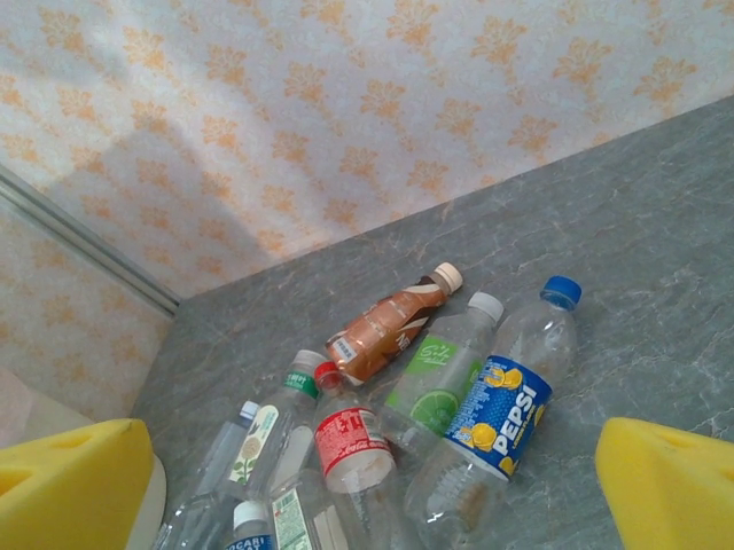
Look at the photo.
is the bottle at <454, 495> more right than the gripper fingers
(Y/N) Y
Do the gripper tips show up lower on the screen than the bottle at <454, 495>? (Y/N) N
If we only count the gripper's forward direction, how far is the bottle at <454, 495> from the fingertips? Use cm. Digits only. 14.6
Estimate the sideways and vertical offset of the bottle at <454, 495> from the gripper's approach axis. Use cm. 5.8 right / 20.8 down
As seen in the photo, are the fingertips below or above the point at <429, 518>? above
